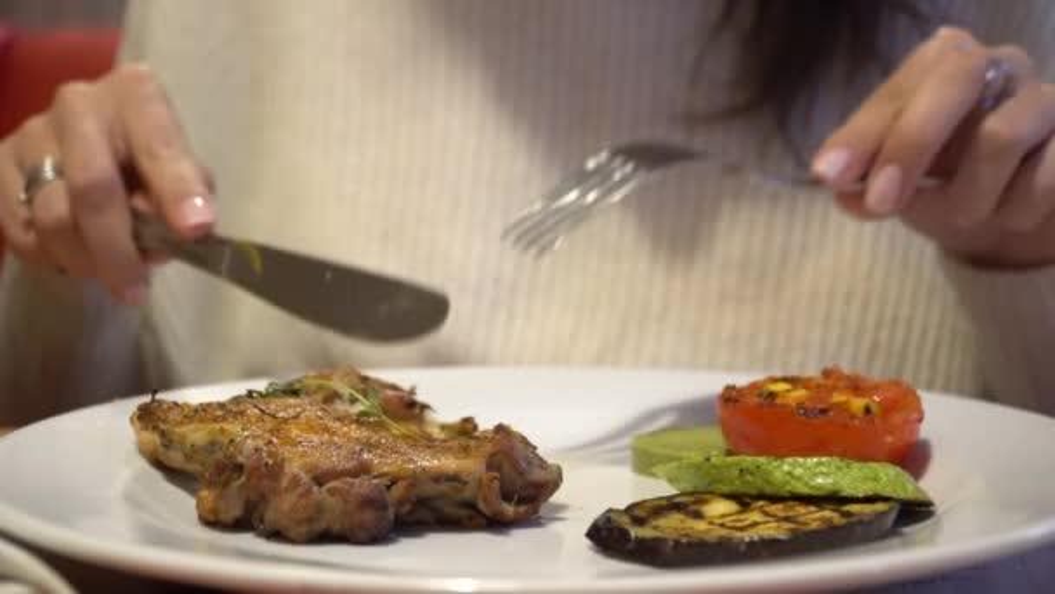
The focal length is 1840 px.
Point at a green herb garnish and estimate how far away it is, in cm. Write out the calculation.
Location: (361, 400)
Edge pixels: (306, 377), (415, 433)
Size in the image = √((415 − 306)² + (433 − 377)²) = 123 px
True size ≈ 4.1 cm
Depth = focal length × true size ÷ size in the image = 1840 × 4.1 ÷ 123 = 61.3 cm
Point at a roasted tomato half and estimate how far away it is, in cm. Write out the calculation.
Location: (823, 417)
Edge pixels: (719, 415), (922, 419)
Size in the image = √((922 − 719)² + (419 − 415)²) = 203 px
True size ≈ 6.8 cm
Depth = focal length × true size ÷ size in the image = 1840 × 6.8 ÷ 203 = 61.6 cm
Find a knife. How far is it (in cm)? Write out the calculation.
Location: (307, 285)
Edge pixels: (134, 230), (439, 323)
Size in the image = √((439 − 134)² + (323 − 230)²) = 319 px
True size ≈ 11.8 cm
Depth = focal length × true size ÷ size in the image = 1840 × 11.8 ÷ 319 = 68.1 cm
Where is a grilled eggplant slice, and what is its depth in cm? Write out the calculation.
Location: (736, 528)
Edge pixels: (587, 535), (896, 514)
Size in the image = √((896 − 587)² + (535 − 514)²) = 310 px
True size ≈ 8.6 cm
Depth = focal length × true size ÷ size in the image = 1840 × 8.6 ÷ 310 = 51.0 cm
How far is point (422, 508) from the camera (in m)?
0.546
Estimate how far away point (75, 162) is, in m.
0.766
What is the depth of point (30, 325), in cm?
91.0
